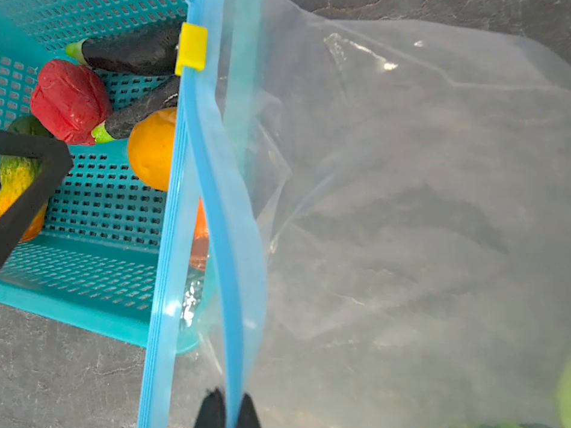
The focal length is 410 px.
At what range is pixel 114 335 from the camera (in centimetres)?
23.0

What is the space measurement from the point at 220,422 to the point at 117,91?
37.5cm

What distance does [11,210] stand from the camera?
169 millimetres

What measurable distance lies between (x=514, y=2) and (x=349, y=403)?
262 mm

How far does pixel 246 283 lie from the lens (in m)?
0.091

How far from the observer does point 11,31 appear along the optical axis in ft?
1.230

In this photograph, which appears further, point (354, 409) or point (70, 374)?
point (70, 374)

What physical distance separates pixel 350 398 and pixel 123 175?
264mm

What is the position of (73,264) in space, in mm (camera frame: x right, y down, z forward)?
(-183, 40, 327)

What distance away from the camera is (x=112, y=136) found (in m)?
0.354

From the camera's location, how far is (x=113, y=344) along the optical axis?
359 millimetres

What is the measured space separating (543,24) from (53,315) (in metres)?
0.352

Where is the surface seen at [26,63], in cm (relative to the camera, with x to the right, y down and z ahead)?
(-29.1, -15.8, 40.7)

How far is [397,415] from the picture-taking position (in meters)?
0.271

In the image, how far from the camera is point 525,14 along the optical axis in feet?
0.897

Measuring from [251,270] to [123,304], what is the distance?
0.596 feet

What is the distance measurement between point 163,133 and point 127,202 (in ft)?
0.375

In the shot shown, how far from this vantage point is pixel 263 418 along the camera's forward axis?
0.284m

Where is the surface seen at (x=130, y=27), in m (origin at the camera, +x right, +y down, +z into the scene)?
(-0.146, -0.165, 0.353)
